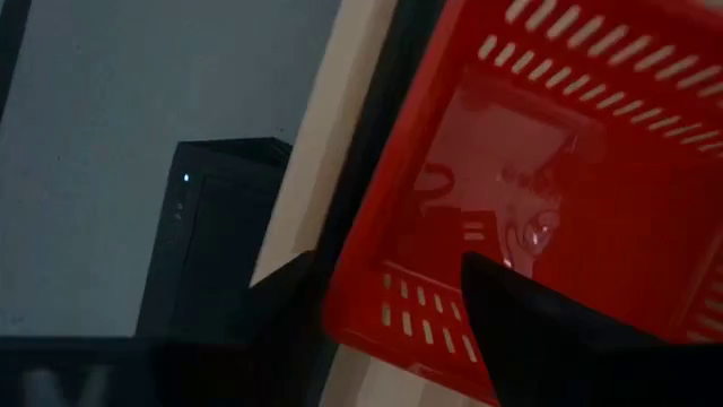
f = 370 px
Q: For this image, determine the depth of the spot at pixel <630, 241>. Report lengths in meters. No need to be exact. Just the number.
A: 0.14
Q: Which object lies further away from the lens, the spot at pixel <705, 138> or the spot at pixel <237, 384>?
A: spot at pixel <705, 138>
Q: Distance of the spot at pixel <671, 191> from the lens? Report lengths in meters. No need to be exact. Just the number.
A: 0.14
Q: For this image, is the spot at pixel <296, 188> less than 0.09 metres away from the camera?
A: no
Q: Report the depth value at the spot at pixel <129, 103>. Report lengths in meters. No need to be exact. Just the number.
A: 0.72
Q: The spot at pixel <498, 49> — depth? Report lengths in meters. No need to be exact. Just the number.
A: 0.12
